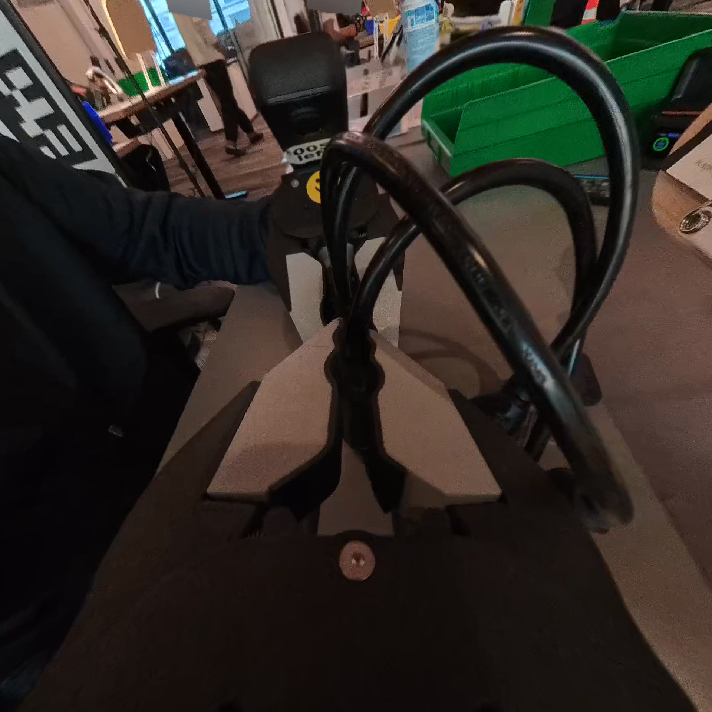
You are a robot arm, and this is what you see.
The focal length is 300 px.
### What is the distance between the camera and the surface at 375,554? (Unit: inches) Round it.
I'd say 2 in.

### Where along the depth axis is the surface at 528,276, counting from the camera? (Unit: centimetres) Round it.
Looks like 29 cm.

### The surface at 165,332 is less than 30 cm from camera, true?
No.

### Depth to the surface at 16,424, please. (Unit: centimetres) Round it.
About 25 cm.

